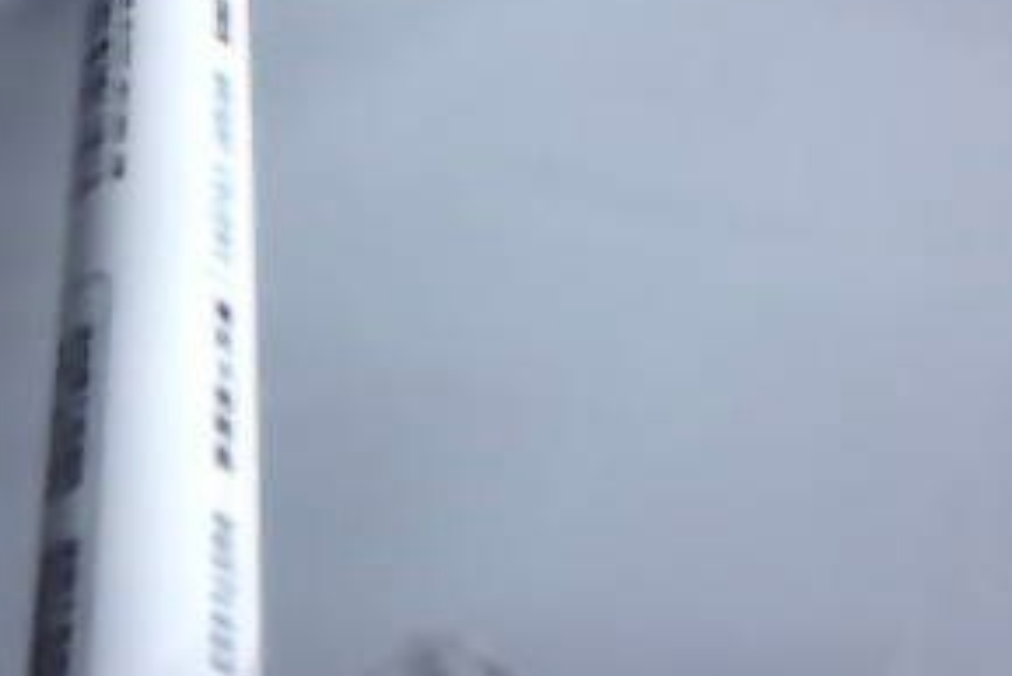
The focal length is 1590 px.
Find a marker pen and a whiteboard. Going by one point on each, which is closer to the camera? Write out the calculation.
Marker pen: pixel (148, 394), depth ≈ 10.6 cm
Whiteboard: pixel (982, 288), depth ≈ 15.1 cm
Compare the depths: 10.6 < 15.1
Closer: marker pen
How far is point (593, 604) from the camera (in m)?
0.185
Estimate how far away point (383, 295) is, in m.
0.178
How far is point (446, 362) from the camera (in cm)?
17.9
